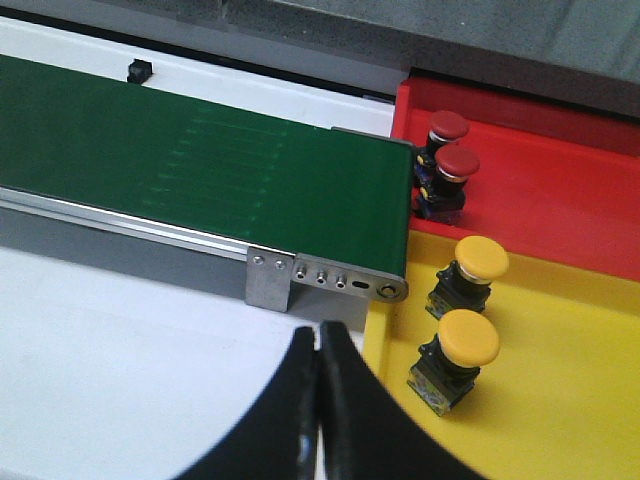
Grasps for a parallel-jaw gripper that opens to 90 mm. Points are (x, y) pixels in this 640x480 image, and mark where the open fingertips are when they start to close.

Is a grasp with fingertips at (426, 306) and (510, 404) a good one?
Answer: Yes

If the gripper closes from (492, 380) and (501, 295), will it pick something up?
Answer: No

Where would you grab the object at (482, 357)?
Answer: [[414, 330], [497, 388]]

